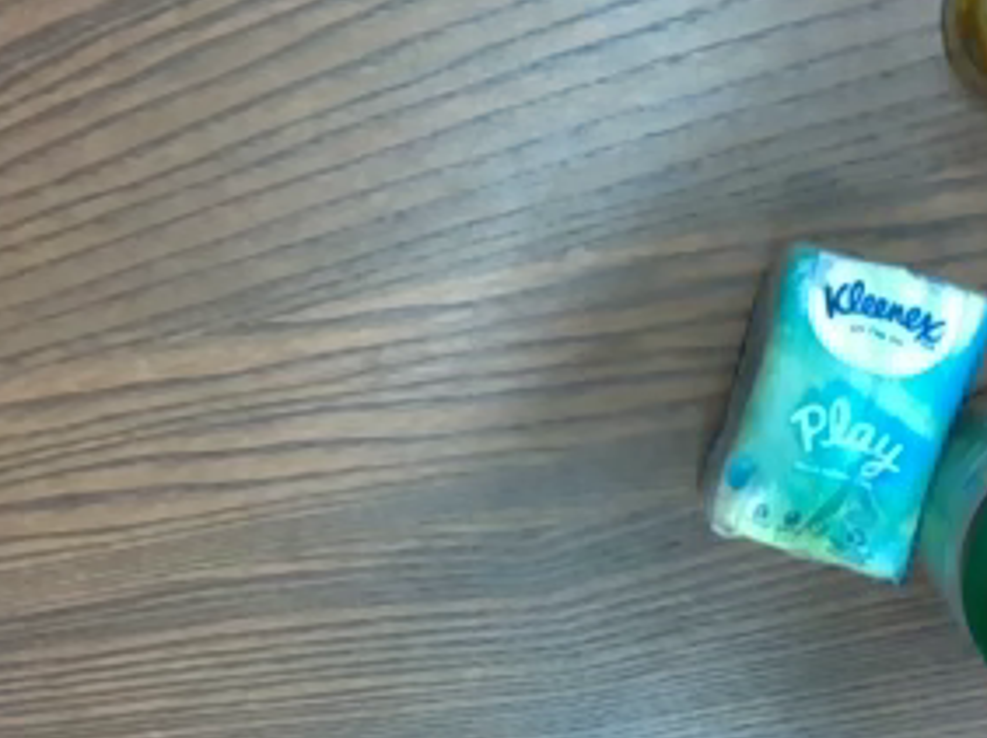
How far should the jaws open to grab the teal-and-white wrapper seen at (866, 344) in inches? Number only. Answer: 2.0
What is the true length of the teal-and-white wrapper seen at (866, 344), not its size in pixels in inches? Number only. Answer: 2.9
